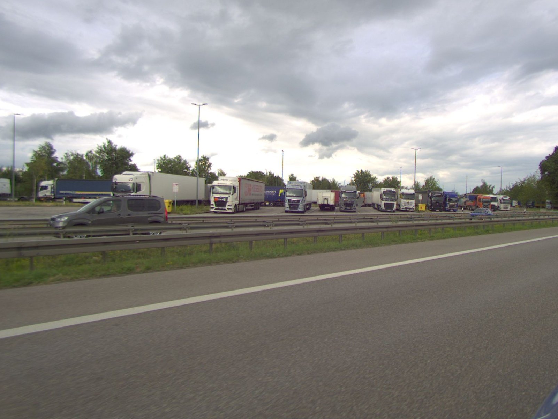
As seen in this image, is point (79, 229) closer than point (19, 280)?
No

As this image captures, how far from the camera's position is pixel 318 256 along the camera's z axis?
1007cm

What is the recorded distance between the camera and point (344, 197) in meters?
51.4

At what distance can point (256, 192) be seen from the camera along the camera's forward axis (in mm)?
47992

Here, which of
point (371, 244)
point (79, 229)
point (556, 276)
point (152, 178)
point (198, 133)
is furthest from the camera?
point (198, 133)

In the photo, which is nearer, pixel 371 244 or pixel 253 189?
pixel 371 244

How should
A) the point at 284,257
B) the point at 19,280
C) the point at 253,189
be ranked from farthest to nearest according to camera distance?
1. the point at 253,189
2. the point at 284,257
3. the point at 19,280

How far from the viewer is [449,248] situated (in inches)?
461

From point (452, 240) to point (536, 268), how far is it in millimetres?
6561

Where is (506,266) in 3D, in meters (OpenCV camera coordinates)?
(5.60, 1.36, 8.25)

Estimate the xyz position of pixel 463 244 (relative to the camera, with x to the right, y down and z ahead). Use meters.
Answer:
(7.03, 1.29, 12.86)

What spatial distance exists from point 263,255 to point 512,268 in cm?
624

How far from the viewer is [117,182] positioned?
33.0 m

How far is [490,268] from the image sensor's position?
793 centimetres

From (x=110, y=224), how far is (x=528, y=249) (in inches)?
563

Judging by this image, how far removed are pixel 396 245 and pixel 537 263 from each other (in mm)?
4520

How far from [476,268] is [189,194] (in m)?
39.5

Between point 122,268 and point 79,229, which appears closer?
point 122,268

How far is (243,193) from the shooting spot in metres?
41.2

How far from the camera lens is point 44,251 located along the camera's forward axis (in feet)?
23.5

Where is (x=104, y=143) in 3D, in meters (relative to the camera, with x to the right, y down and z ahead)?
(-37.11, -13.50, 75.56)

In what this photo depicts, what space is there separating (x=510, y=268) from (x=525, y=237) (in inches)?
393

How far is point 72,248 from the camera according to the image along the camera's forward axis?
7.44 meters
